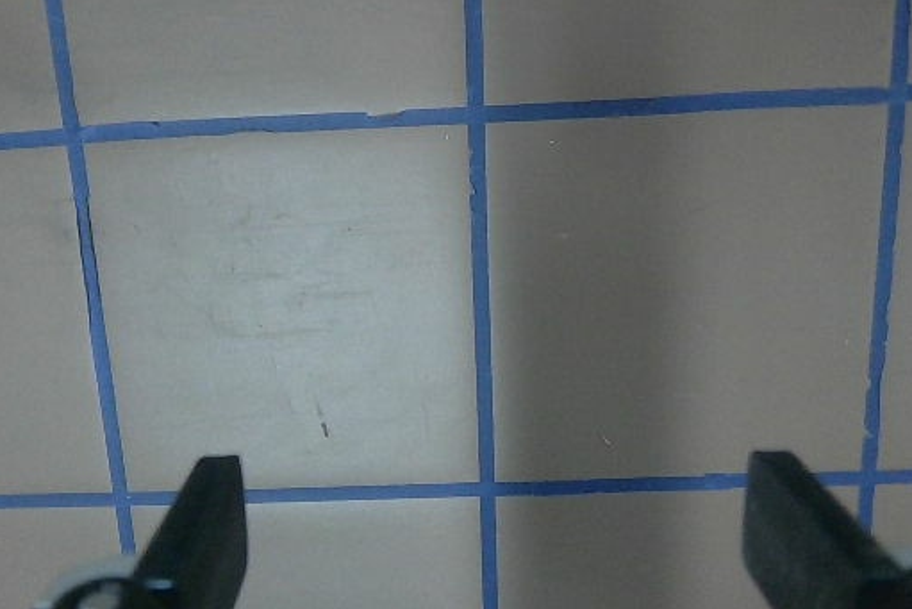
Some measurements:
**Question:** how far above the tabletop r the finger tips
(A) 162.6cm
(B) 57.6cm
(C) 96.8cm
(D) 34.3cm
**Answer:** (D)

